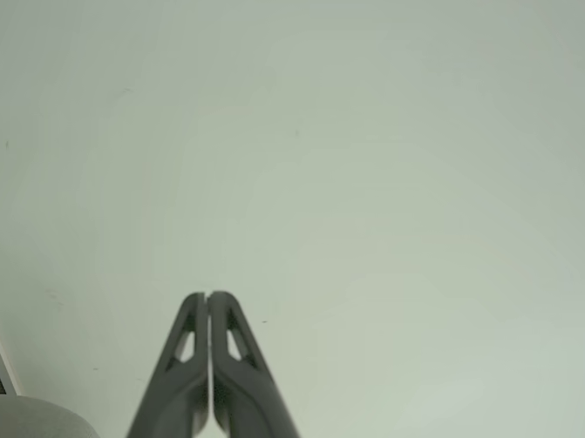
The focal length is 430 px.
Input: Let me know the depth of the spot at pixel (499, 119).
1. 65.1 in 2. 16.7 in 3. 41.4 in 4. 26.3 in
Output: 4.
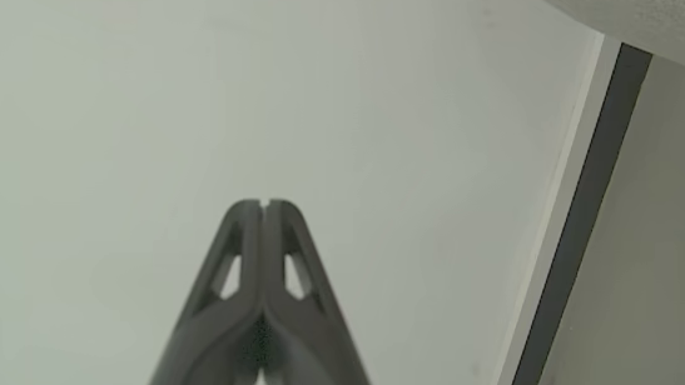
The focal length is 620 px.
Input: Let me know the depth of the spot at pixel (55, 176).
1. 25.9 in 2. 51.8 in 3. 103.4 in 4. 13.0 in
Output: 1.
